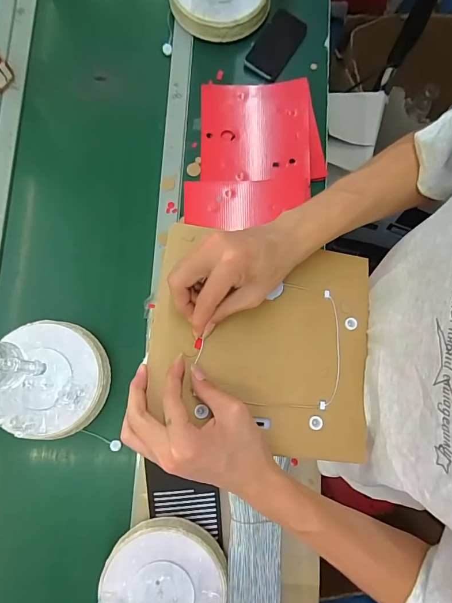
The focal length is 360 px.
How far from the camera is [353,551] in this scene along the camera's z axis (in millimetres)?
277

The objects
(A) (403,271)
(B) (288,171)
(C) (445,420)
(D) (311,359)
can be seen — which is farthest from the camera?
(B) (288,171)

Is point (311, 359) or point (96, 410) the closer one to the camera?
point (311, 359)

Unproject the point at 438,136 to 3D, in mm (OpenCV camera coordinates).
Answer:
(191, -145, 329)

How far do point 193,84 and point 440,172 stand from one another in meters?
0.643

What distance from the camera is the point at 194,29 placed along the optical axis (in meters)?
0.837

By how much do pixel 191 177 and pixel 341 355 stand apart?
55.2 cm

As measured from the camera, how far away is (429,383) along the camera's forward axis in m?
0.239

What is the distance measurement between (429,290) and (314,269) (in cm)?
13.4

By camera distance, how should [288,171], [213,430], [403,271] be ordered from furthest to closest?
[288,171]
[403,271]
[213,430]

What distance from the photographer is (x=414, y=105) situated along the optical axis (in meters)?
1.334

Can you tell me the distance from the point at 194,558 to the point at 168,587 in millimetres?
57

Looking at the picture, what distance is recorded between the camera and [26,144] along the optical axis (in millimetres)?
848

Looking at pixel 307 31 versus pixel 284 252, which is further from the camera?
pixel 307 31

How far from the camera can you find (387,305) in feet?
1.090

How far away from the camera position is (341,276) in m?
0.390

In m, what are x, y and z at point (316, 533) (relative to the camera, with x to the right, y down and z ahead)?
(0.076, 0.196, 0.277)

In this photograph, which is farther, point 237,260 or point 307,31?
point 307,31

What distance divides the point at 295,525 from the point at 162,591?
0.408 metres

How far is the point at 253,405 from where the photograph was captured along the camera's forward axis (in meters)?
0.329

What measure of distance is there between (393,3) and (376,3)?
1.106ft

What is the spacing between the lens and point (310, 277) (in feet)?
1.251

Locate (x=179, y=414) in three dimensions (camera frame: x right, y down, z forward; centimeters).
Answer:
(-3.6, 9.1, 27.8)
